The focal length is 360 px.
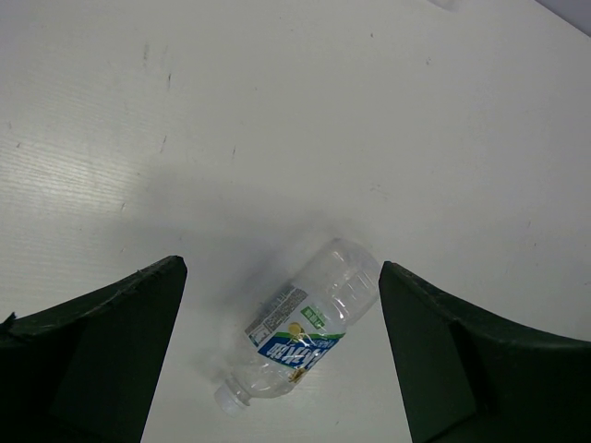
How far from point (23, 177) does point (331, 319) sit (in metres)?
0.281

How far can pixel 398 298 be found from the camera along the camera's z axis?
121 mm

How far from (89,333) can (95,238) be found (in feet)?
0.836

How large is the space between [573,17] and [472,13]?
188 millimetres

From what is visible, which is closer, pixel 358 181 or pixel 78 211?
pixel 78 211

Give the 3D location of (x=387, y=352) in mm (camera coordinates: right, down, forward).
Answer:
(110, 152, 431)

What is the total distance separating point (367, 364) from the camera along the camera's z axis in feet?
1.386

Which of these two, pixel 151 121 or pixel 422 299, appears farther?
pixel 151 121

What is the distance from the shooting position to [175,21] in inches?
12.44

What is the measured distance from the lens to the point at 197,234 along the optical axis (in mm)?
338

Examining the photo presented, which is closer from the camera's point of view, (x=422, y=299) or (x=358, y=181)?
(x=422, y=299)

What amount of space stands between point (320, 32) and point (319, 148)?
0.117 meters

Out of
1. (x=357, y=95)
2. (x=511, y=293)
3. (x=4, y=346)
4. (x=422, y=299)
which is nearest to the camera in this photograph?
(x=4, y=346)

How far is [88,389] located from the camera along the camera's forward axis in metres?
0.083

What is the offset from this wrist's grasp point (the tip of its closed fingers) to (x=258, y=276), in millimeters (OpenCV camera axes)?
(-31, 35, 214)

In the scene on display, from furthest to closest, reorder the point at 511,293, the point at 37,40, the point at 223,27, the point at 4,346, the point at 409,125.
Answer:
the point at 511,293 > the point at 409,125 > the point at 223,27 > the point at 37,40 > the point at 4,346

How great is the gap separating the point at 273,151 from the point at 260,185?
36 millimetres

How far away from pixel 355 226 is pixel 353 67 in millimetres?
170

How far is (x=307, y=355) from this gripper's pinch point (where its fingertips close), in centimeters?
20.1

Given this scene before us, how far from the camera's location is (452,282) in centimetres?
46.1

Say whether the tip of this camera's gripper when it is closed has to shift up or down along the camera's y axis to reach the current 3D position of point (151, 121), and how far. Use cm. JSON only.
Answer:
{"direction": "up", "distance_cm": 10.7}

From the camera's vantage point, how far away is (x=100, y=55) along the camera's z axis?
296mm

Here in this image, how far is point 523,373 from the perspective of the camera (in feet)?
0.179

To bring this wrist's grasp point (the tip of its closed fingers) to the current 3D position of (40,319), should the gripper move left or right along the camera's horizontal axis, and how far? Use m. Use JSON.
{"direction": "left", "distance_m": 0.052}

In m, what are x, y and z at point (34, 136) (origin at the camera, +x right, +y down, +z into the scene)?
(-0.207, -0.070, 0.284)

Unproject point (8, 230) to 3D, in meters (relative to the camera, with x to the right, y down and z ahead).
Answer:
(-0.226, 0.004, 0.283)

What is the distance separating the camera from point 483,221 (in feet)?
1.555
